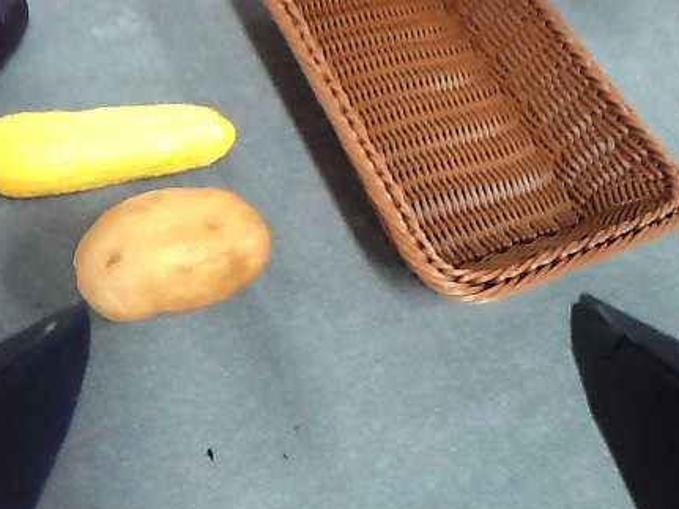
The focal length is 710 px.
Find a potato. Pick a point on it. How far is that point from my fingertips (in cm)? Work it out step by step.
Where the fingertips would meet: pixel (332, 321), depth ≈ 13.3 cm
Potato: pixel (172, 252), depth ≈ 32.7 cm
Forward = object depth - fingertip depth = 32.7 - 13.3 = 19.4 cm
Right of the fingertips ≈ -7.3 cm
Down from the fingertips ≈ 0.8 cm
Straight-line distance = √(forward² + right² + down²) = √(19.4² + (-7.3)² + 0.8²) = 20.7 cm
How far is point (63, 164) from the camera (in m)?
0.36
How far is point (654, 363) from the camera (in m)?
0.10
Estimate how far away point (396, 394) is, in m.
0.37
